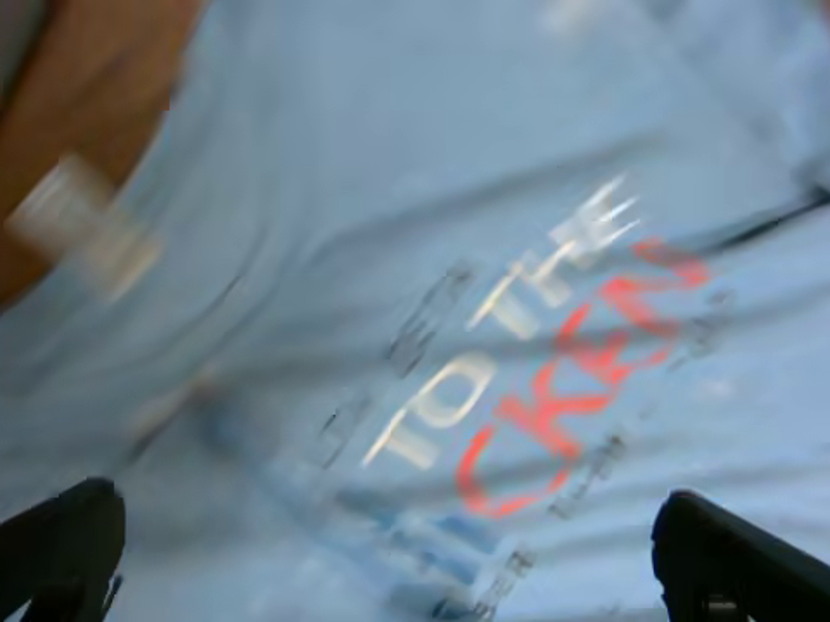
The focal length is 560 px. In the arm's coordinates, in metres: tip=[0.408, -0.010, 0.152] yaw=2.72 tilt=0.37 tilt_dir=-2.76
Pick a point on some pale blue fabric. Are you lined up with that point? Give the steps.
Pale blue fabric: pixel (396, 132)
Spot straight below the gripper: (295, 322)
Offset right in the image ≈ 0.046 m
Offset up in the image ≈ 0.082 m
Image right, in the arm's axes = (cos(yaw), sin(yaw)) = (cos(2.72), sin(2.72)) = (-0.912, 0.409)
Image up, in the arm's axes = (-sin(yaw), cos(yaw)) = (-0.409, -0.912)
Move = offset right · image right + offset up · image up = 0.046 · (-0.912, 0.409) + 0.082 · (-0.409, -0.912) = (-0.075, -0.056) m
Target = tip + move = (0.408, -0.010) + (-0.075, -0.056) = (0.333, -0.066) m
Length of the move = √((-0.075)² + (-0.056)²) = 0.094 m
Lined up (within 0.02 m)? 0.094 ≥ 0.02, so no
